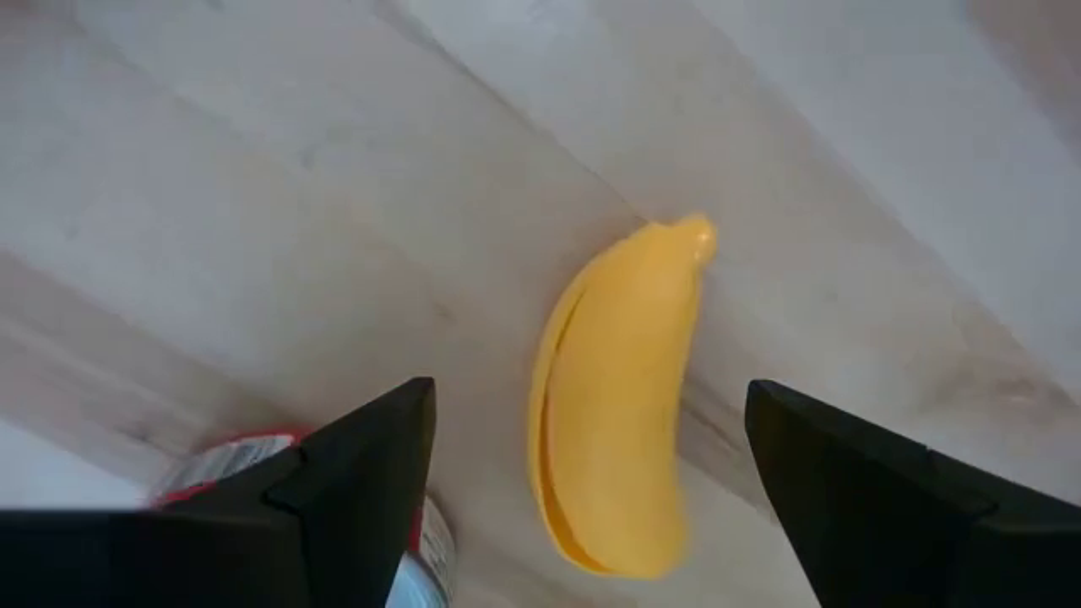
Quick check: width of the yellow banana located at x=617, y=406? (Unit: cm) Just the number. 3.6
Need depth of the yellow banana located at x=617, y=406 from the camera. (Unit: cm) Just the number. 12.3
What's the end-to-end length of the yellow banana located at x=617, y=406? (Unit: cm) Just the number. 8.4
